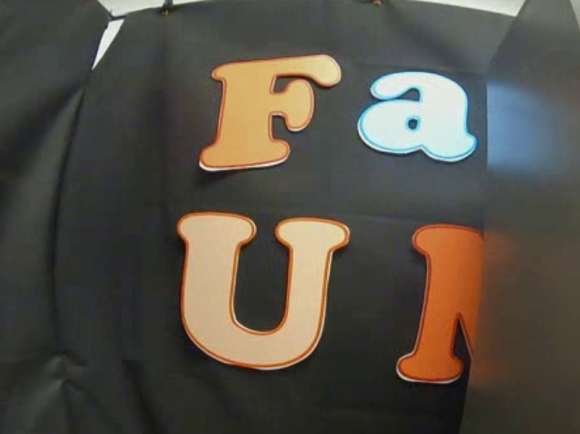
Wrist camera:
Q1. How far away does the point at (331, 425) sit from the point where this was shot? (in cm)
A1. 64

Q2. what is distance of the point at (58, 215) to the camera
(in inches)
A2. 32

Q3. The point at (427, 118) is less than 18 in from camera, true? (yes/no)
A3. No.

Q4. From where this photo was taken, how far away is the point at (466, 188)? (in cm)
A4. 70

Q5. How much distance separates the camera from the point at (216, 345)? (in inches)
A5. 28

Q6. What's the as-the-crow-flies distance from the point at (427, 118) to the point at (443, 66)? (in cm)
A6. 17

